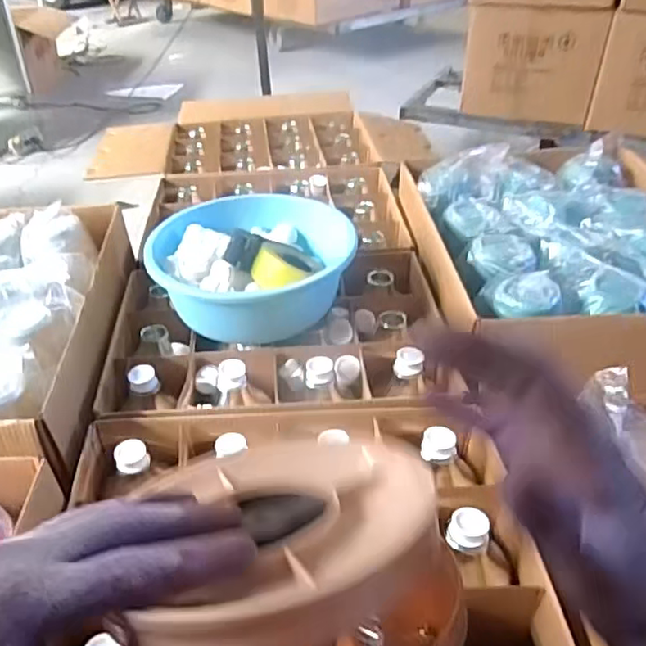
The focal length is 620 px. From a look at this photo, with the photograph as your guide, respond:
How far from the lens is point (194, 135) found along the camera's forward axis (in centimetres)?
186.1

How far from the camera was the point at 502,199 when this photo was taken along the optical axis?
4.564 feet

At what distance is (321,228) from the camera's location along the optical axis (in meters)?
1.281

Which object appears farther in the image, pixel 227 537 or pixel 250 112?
pixel 250 112

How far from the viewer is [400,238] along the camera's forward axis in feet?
4.853

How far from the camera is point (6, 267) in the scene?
109.3 cm

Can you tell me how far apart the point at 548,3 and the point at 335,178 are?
45.04 inches

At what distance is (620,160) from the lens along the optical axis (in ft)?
5.208

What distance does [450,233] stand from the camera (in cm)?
130.0

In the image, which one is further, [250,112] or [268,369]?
[250,112]

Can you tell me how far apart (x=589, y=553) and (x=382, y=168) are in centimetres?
155.5

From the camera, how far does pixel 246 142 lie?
1868mm

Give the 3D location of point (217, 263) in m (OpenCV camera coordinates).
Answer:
(-0.181, -0.099, 1.053)

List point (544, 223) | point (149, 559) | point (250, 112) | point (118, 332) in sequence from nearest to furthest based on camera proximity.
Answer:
point (149, 559) < point (118, 332) < point (544, 223) < point (250, 112)

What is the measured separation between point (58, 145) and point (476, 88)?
168.0 centimetres

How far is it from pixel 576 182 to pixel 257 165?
802mm

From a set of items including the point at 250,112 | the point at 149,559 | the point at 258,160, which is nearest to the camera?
the point at 149,559

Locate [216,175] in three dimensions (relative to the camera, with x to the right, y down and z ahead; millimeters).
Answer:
(-291, -391, 1694)

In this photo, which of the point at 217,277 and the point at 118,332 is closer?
the point at 217,277

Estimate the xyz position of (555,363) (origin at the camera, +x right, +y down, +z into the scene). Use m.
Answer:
(0.356, 0.065, 1.000)

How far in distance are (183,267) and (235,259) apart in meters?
0.089

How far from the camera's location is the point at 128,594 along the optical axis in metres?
0.207

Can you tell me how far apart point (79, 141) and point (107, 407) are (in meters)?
1.893
